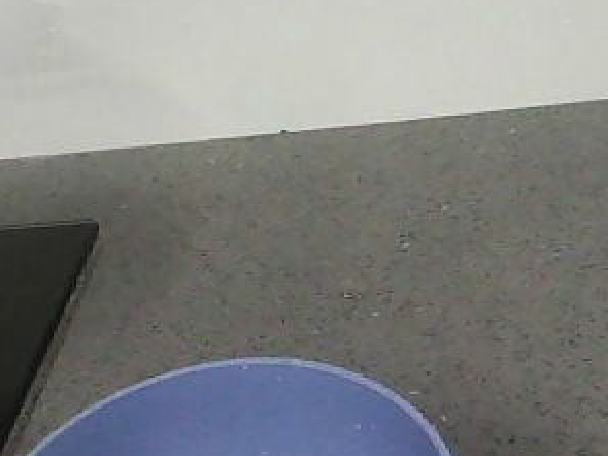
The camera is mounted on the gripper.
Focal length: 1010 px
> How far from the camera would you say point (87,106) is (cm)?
67.0 centimeters
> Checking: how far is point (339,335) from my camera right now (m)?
0.479 meters
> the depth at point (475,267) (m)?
0.510 meters
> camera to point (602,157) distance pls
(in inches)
22.9 inches
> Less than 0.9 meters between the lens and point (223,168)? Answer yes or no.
yes
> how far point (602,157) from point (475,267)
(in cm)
12.7 centimeters
